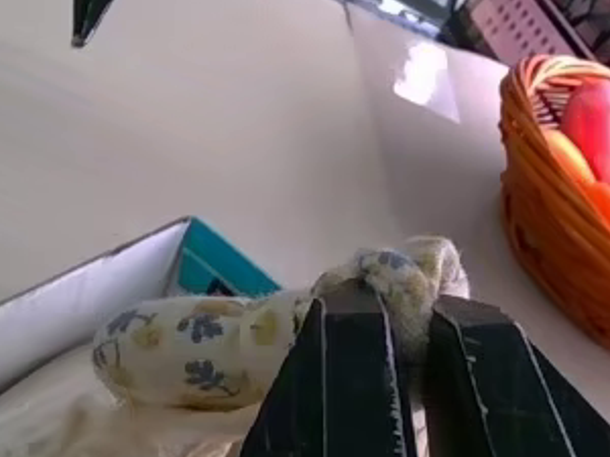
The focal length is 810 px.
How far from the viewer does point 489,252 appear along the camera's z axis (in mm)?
453

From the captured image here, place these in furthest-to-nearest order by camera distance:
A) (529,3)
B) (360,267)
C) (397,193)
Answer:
(529,3) → (397,193) → (360,267)

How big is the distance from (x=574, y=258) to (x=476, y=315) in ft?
1.11

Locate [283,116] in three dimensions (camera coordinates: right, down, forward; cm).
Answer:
(-1.1, -6.1, 45.1)

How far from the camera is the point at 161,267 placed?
0.846 ft

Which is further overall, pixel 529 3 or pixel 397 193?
pixel 529 3

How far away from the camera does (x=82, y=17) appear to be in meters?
0.22

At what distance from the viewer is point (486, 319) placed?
3.48 inches

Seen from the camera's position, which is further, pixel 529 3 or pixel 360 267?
pixel 529 3

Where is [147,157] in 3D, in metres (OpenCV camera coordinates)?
(-0.071, -0.032, 0.369)

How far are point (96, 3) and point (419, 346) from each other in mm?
159

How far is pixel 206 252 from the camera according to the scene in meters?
0.26

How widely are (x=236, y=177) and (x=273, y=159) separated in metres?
0.03

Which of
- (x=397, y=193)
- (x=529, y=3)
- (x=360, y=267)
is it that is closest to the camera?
(x=360, y=267)

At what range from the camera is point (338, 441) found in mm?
68

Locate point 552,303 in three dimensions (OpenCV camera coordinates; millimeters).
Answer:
(141, 43, 448)

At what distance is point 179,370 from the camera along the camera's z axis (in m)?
0.12

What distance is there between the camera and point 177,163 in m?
0.38

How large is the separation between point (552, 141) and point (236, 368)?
346 millimetres

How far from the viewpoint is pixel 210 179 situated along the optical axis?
37.9cm

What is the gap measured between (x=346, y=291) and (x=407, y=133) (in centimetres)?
42.5

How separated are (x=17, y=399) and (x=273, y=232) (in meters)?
0.17
